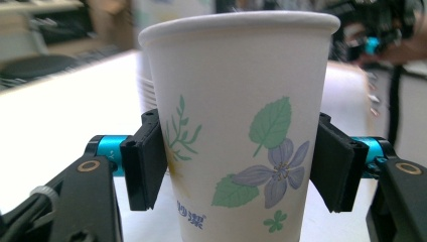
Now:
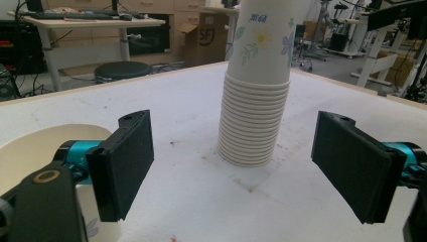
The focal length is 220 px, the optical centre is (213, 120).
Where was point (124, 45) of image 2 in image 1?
[35, 35]
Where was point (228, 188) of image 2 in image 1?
[165, 211]
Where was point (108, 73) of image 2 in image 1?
[15, 73]
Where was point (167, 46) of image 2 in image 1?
[91, 31]
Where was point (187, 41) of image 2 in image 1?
[116, 23]
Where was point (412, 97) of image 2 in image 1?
[335, 57]
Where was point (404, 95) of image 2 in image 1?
[329, 56]
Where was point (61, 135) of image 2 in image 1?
out of view
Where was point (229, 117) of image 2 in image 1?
hidden
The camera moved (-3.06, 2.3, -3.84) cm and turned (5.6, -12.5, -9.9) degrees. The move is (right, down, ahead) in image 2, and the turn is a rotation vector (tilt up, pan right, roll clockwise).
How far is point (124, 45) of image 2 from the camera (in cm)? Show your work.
In image 1: (35, 35)
Lens distortion: small
With the camera's turn undone = (35, 35) rotated by (-5.6, 12.5, 9.9) degrees = (120, 47)
Shift in x = 120 − 124 = -4 px, too small to triangulate
Depth ≈ 184.3 cm
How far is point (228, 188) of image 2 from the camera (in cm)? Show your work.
In image 1: (165, 211)
Lens distortion: small
With the camera's turn undone = (165, 211) rotated by (-5.6, 12.5, 9.9) degrees = (196, 228)
Shift in y = 228 − 188 = 40 px
Pixels from centre = 228 − 120 = 108 px
Depth = (focal length × move down − pixels from centre × move ahead) ÷ shift = (220 × 2.3 − 108 × (-3.84)) ÷ 40 = (506 − (-414.72)) ÷ 40 = 920.72 ÷ 40 = 23.0 cm
